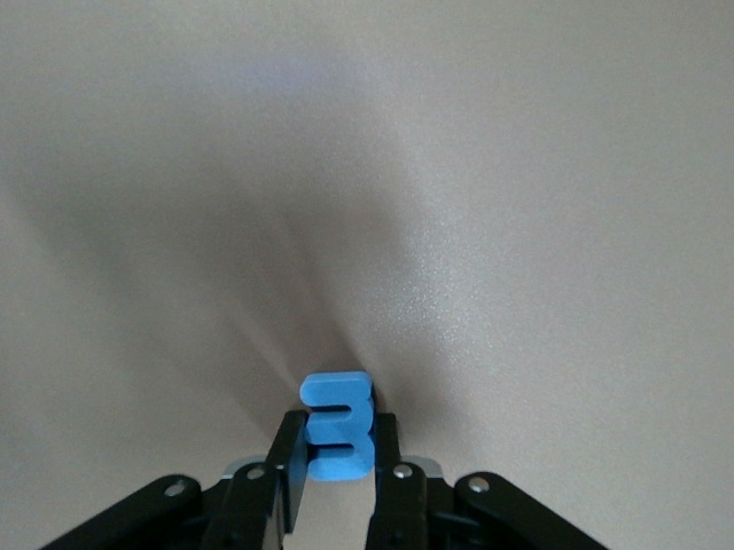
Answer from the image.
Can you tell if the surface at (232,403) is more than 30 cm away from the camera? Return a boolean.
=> false
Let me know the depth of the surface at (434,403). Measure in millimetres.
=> Its depth is about 157 mm.
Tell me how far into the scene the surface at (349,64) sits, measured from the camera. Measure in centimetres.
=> 14.1 cm.
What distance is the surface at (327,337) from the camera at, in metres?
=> The depth is 0.151 m.
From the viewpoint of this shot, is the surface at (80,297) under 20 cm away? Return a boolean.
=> true
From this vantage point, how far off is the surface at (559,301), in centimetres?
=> Its depth is about 15.7 cm.
